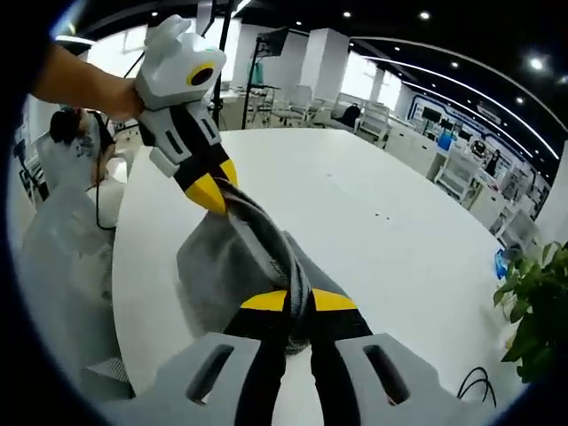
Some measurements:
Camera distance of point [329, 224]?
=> approx. 0.40 metres
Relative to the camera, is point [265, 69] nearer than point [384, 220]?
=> nope
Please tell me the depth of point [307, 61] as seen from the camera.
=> approx. 3.52 metres
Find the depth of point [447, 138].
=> approx. 2.17 metres
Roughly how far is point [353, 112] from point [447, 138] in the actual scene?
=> approx. 1.70 metres
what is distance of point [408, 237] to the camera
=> approx. 0.40 metres
